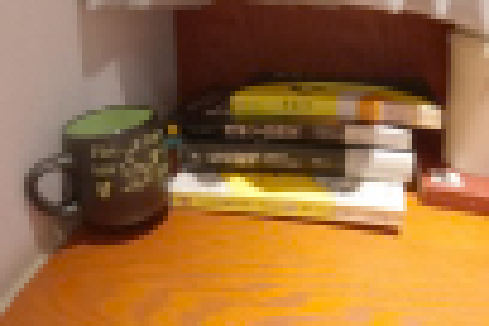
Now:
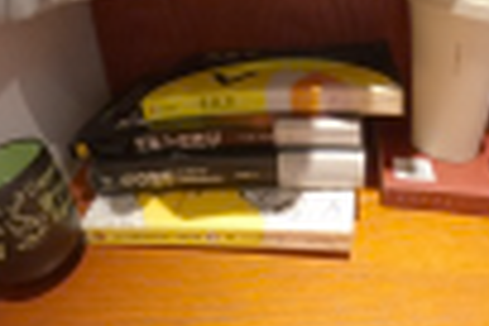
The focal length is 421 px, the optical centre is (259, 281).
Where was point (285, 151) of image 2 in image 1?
[351, 147]
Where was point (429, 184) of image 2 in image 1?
[457, 188]
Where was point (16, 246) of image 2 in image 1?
[122, 188]
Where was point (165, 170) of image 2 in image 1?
[251, 151]
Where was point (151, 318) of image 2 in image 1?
[238, 262]
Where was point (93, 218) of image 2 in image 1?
[180, 185]
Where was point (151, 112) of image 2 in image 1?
[238, 106]
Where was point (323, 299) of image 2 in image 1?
[381, 259]
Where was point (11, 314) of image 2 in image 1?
[96, 254]
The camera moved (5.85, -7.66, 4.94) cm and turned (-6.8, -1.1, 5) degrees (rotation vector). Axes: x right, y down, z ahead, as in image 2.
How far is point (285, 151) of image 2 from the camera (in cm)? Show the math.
In image 1: (351, 147)
Lens distortion: too large to triangulate
Depth ≈ 29.4 cm
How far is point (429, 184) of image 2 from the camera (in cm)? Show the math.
In image 1: (457, 188)
Lens distortion: too large to triangulate
Depth ≈ 31.1 cm
